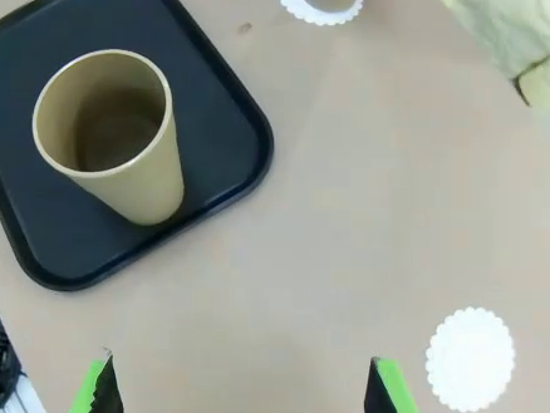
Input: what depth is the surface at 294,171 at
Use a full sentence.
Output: The range from the camera to the surface at 294,171 is 422 mm.
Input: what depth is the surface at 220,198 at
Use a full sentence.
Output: The range from the camera to the surface at 220,198 is 403 mm.
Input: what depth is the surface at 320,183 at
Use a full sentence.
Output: The range from the camera to the surface at 320,183 is 421 mm.
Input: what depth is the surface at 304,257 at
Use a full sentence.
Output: The range from the camera to the surface at 304,257 is 401 mm.
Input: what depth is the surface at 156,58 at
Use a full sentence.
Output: The range from the camera to the surface at 156,58 is 445 mm.
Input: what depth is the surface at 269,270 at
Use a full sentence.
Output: The range from the camera to the surface at 269,270 is 396 mm.
